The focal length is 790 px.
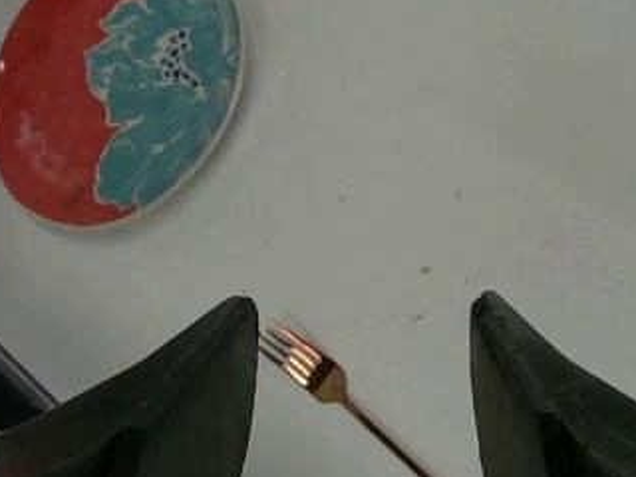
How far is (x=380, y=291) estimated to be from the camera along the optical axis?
454 millimetres

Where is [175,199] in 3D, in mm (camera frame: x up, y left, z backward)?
(26, 93, -529)

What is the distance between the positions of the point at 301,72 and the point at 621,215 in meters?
0.22

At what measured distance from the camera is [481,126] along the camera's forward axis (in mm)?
444

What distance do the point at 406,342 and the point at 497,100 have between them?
148 mm

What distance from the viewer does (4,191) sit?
0.60m

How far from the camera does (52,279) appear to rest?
22.16 inches

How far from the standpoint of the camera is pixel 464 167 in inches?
17.49

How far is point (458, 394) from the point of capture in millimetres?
424

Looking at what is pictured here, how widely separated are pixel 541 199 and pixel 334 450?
18.2 centimetres

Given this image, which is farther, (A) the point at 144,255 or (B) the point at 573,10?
(A) the point at 144,255

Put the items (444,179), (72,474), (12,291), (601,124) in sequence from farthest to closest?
(12,291), (444,179), (601,124), (72,474)

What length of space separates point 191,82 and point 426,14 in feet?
0.54

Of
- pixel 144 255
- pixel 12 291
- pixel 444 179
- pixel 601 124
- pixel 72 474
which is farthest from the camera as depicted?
pixel 12 291

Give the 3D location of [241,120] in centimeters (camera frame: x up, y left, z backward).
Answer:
(7.8, 4.9, -51.8)

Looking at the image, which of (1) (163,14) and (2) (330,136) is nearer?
(2) (330,136)

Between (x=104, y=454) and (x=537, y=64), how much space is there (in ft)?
1.32

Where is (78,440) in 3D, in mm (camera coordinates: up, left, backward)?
(-21, 25, -85)

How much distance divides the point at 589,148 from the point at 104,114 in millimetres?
331

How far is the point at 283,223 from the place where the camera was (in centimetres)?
49.0

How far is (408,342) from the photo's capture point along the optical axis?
44.1cm

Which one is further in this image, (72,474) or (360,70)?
(360,70)

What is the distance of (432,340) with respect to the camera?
43.5 cm
